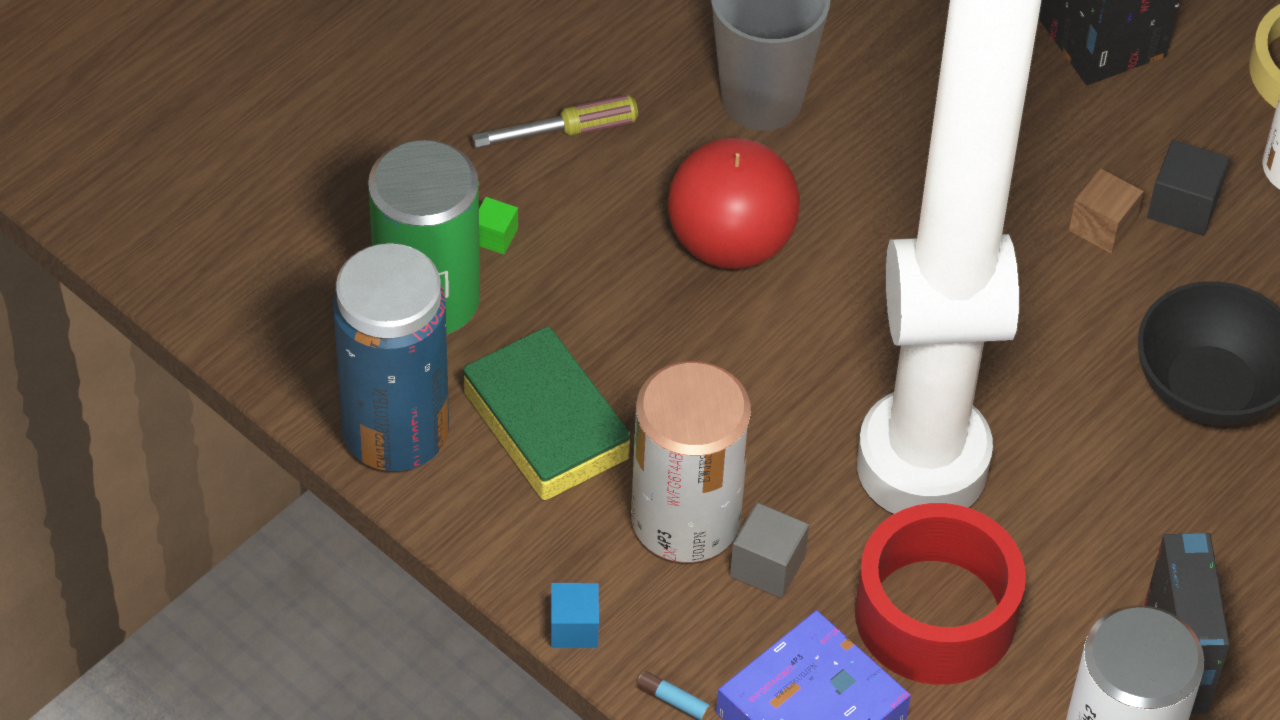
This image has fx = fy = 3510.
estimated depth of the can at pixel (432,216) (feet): 6.9
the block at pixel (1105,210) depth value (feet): 7.3
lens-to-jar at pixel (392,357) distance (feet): 6.7
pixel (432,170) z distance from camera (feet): 6.9
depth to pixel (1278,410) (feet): 7.1
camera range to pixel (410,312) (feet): 6.6
